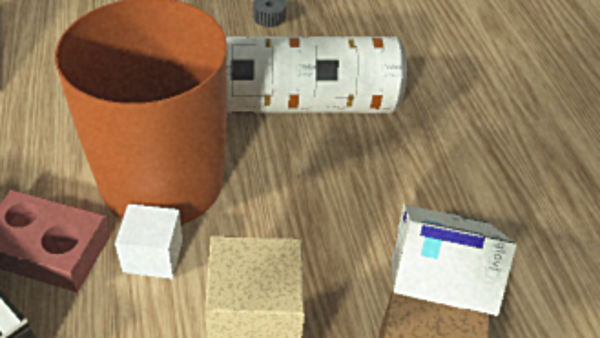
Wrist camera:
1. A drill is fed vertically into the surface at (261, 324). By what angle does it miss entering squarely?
90°
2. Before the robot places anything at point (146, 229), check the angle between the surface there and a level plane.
0°
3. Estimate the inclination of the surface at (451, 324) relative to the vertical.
90°
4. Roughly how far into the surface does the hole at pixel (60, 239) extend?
0.017 m
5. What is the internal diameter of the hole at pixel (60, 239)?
0.022 m
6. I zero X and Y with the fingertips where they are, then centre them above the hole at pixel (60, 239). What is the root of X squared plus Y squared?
0.231 m
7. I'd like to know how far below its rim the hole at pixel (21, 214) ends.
0.010 m
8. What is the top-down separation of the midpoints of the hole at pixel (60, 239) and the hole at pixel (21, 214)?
0.033 m
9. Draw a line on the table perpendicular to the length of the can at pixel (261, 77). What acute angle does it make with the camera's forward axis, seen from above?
2°
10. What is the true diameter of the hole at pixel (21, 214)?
0.020 m
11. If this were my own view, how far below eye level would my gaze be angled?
47°
